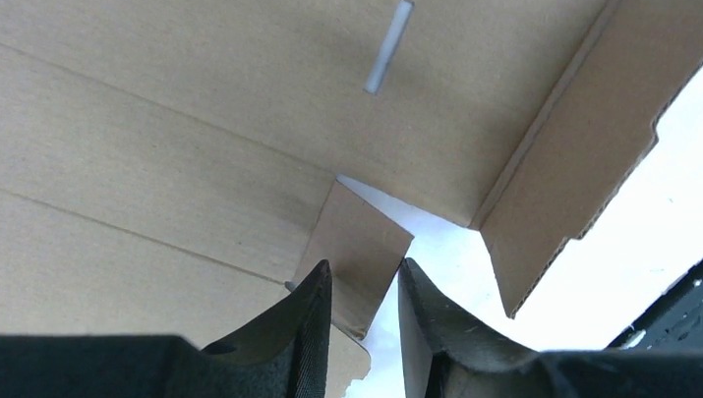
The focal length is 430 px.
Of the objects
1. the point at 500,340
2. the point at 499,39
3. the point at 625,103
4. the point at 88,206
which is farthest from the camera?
the point at 88,206

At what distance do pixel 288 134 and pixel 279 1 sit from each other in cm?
4.1

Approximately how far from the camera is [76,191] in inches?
6.26

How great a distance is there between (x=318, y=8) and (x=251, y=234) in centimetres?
8.4

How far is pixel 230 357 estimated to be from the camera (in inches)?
2.68

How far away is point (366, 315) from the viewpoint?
151mm

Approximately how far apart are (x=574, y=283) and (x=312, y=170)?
117 mm

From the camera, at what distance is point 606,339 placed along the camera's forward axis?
183 millimetres

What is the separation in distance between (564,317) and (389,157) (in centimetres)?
10.7

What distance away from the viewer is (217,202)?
0.159 m

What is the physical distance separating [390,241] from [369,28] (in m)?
0.068

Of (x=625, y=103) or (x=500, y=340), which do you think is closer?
(x=500, y=340)

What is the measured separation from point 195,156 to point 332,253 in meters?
0.060

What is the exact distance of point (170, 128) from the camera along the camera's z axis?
0.148 m

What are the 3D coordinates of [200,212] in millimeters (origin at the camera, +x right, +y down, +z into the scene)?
(-57, 5, 161)

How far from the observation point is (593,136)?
11.2cm

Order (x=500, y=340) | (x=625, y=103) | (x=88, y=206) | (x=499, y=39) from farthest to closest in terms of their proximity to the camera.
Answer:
1. (x=88, y=206)
2. (x=499, y=39)
3. (x=625, y=103)
4. (x=500, y=340)

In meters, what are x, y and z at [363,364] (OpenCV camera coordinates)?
(0.005, 0.075, 0.191)

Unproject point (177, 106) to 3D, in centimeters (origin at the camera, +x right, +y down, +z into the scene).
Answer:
(-5.8, -3.1, 14.5)

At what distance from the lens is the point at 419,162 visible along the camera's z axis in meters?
0.149

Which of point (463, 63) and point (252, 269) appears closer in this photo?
point (463, 63)

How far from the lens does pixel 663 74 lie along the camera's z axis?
0.095 meters
